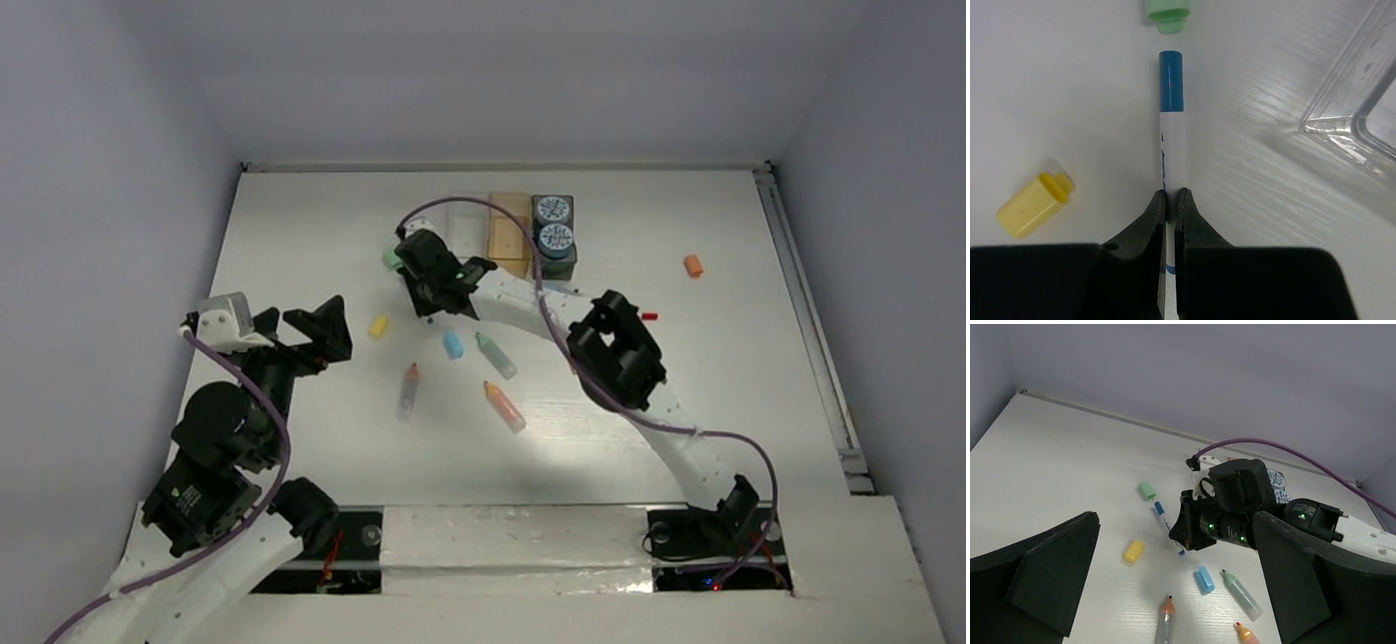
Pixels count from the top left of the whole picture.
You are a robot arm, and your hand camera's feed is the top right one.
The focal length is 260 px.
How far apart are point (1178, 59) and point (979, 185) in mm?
150

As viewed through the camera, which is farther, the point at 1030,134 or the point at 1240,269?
the point at 1030,134

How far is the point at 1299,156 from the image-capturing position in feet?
0.496

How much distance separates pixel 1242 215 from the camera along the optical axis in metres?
0.158

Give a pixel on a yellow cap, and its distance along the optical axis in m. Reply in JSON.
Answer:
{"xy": [1032, 203], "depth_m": 0.151}

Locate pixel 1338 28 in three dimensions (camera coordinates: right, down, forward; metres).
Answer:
(0.084, -0.073, 0.142)

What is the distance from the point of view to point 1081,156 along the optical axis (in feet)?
0.527

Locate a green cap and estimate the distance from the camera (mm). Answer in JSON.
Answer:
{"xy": [1166, 10], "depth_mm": 134}

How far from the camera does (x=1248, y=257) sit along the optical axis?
33mm

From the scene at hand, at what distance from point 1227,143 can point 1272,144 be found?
0.084 feet

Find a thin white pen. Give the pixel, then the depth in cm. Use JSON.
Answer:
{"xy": [1171, 136], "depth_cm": 13.5}

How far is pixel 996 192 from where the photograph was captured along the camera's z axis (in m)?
0.168

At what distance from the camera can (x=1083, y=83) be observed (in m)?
0.155

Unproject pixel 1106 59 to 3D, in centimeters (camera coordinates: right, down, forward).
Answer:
(-4.5, -6.0, 15.3)

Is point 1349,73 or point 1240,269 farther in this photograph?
point 1349,73

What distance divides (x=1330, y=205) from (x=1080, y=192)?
15.1 centimetres

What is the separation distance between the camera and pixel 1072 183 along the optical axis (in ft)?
0.535

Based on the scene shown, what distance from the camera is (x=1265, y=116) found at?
0.150 metres

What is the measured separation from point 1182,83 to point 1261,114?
49mm

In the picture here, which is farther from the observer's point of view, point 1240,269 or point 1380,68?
point 1380,68
